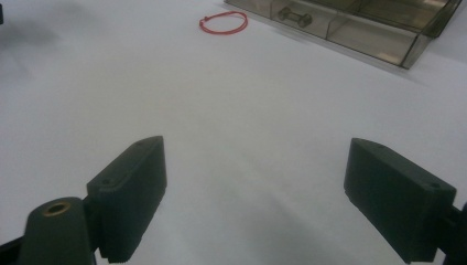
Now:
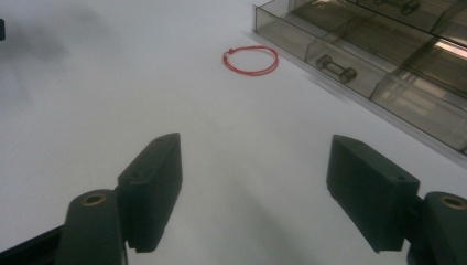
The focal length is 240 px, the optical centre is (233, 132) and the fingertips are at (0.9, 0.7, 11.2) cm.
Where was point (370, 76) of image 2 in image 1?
[323, 17]
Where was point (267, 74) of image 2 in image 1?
[239, 32]
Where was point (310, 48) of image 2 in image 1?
[272, 4]
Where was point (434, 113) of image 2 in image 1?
[377, 39]
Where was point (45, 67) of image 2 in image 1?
[40, 50]
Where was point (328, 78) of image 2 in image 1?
[291, 29]
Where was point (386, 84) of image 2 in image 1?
[336, 21]
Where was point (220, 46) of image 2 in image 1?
[196, 16]
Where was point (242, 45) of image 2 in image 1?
[216, 13]
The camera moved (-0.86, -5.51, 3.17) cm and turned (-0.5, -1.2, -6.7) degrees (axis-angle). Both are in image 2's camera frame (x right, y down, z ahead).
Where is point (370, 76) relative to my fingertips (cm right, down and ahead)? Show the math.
Same point in image 1: (323, 17)
Lens distortion: small
Without the rotation = (323, 17) rotated by (0.5, 1.2, 6.7) degrees = (342, 25)
Parallax in y = 25 - 76 = -51 px
Pixels from centre = 25 - 132 = -107 px
Depth = (focal length * move down - pixels from centre * move ahead) / parallax = (240 * (-5.51) - (-107) * 3.17) / (-51) = (-1322.4 - (-339.19)) / (-51) = -983.21 / (-51) = 19.3 cm
Right of the camera = (x - centre x) * depth / focal length = (370 - 233) * 19.3 / 240 = 11.0 cm
Down from the camera = (y - centre y) * depth / focal length = (76 - 132) * 19.3 / 240 = -4.5 cm
Offset = (right, down, depth) - fingertips = (11.0, -4.5, 19.3) - (0.9, 0.7, 11.2) = (10.1, -5.2, 8.1) cm
Between the fingers? no
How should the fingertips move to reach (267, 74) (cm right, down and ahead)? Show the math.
Same point in image 1: (239, 32)
Lens distortion: small
Without the rotation = (239, 32) rotated by (0.5, 1.2, 6.7) degrees = (256, 31)
Parallax in y = 31 - 74 = -43 px
Pixels from centre = 31 - 132 = -101 px
Depth = (focal length * move down - pixels from centre * move ahead) / parallax = (240 * (-5.51) - (-101) * 3.17) / (-43) = (-1322.4 - (-320.17)) / (-43) = -1002.23 / (-43) = 23.3 cm
Right of the camera = (x - centre x) * depth / focal length = (267 - 233) * 23.3 / 240 = 3.3 cm
Down from the camera = (y - centre y) * depth / focal length = (74 - 132) * 23.3 / 240 = -5.6 cm
Offset = (right, down, depth) - fingertips = (3.3, -5.6, 23.3) - (0.9, 0.7, 11.2) = (2.4, -6.3, 12.1) cm
Between the fingers? no
